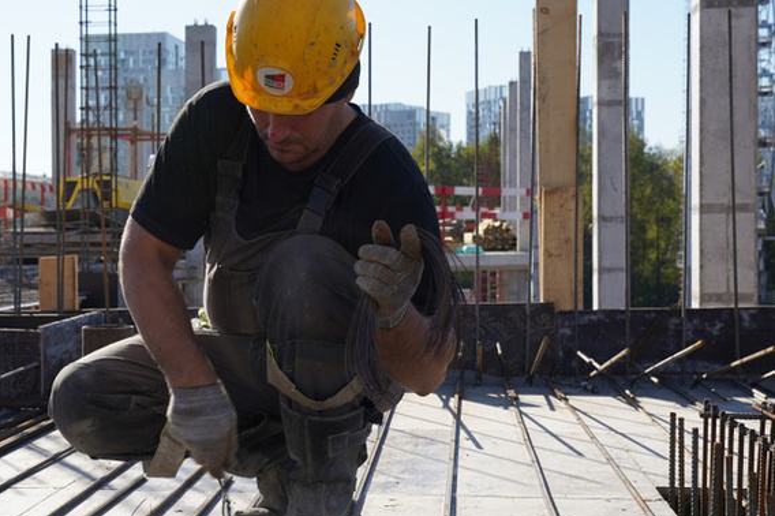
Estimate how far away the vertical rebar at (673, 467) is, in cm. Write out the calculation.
Edges: (673, 412), (673, 509)
True size ≈ 36.0 cm
Apparent size = 509 - 412 = 97 px
Focal length ≈ 1020 px
Distance = focal length × true size / apparent size = 1020 × 36.0 / 97 = 378.6 cm
